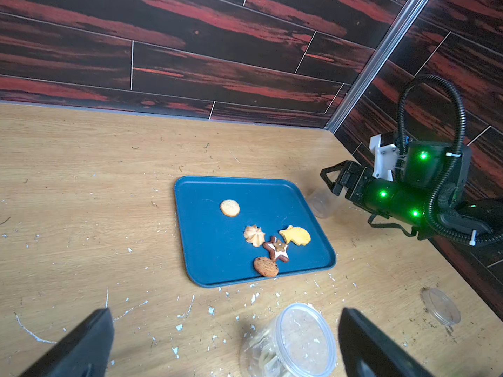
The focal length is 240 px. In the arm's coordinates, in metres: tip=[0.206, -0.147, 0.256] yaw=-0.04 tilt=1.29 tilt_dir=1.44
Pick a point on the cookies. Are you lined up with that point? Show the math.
Cookies: at (277, 248)
Spot straight below the gripper: below the picture
Error right in the picture ≈ 0.180 m
Error up in the picture ≈ 0.203 m
Picture right, in the arm's axes = (cos(yaw), sin(yaw)) = (cos(-0.04), sin(-0.04)) = (0.999, -0.040)
Picture up, in the arm's axes = (-sin(yaw), cos(yaw)) = (0.040, 0.999)
Move = error right × picture right + error up × picture up = 0.180 × (0.999, -0.040) + 0.203 × (0.040, 0.999) = (0.188, 0.196) m
Goal = tip + move = (0.206, -0.147) + (0.188, 0.196) = (0.394, 0.049) m
Length of the move = √(0.188² + 0.196²) = 0.272 m
Lined up (within 0.02 m)? 0.272 ≥ 0.02, so no
